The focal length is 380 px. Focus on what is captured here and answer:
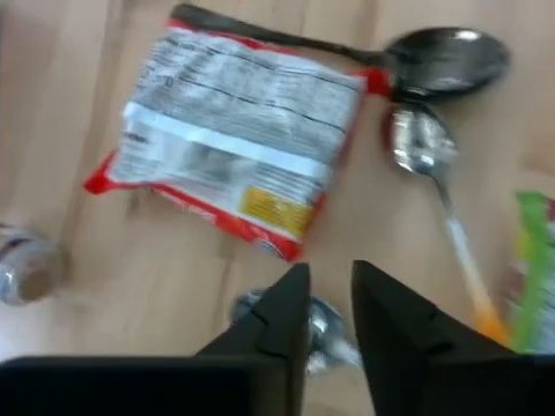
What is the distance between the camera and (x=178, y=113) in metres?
0.200

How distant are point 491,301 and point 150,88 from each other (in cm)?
20.7

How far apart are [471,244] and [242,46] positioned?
0.160 m

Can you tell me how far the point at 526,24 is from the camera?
195mm

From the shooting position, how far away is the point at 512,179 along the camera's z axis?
18.6cm

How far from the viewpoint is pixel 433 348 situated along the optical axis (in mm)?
58

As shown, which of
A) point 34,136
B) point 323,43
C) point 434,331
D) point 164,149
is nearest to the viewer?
point 434,331

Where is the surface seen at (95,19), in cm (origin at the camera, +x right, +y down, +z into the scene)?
(-12.6, -13.1, 26.6)

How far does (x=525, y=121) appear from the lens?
188 mm

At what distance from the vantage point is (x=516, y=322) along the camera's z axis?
0.517ft

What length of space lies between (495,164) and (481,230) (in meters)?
0.035

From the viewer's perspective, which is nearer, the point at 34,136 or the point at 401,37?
the point at 401,37

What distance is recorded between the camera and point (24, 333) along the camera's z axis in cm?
24.4

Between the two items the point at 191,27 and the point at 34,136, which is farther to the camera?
the point at 34,136

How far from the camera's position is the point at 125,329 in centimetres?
22.7

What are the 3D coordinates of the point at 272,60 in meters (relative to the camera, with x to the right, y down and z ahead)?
(-0.003, -0.078, 0.200)

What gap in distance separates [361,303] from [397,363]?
23mm
